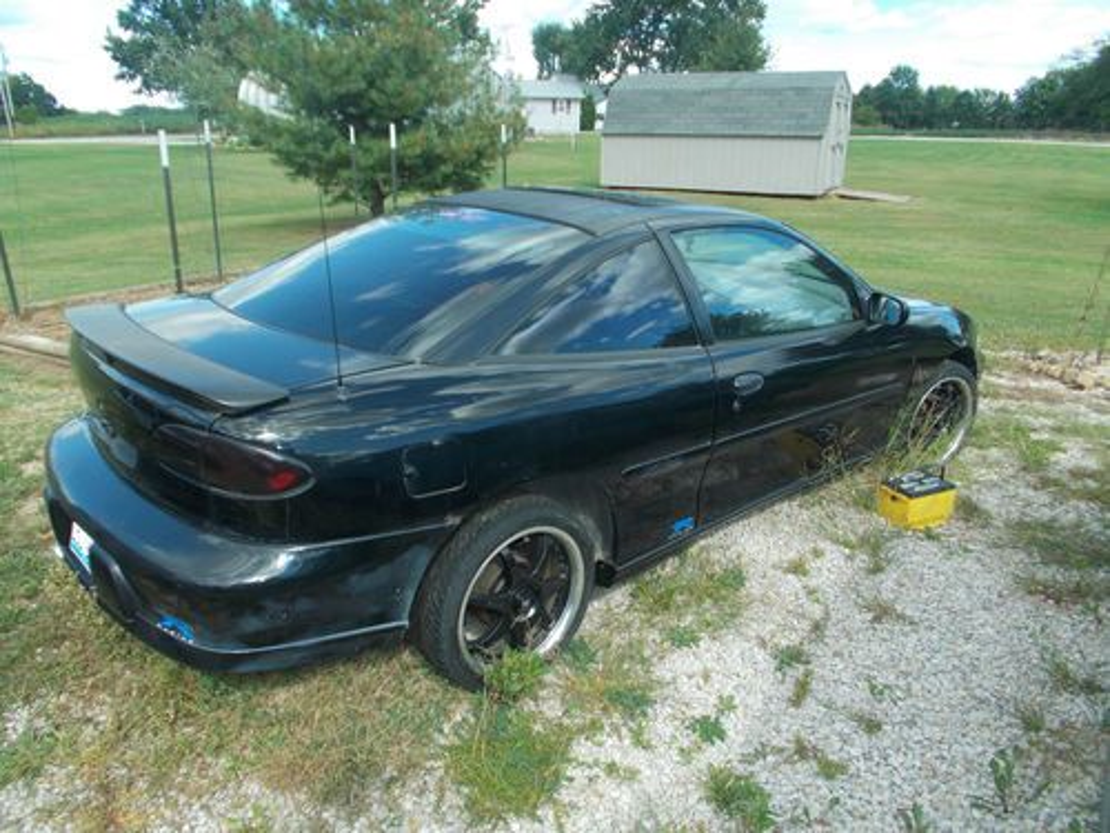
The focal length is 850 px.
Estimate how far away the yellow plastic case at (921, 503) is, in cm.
384.6
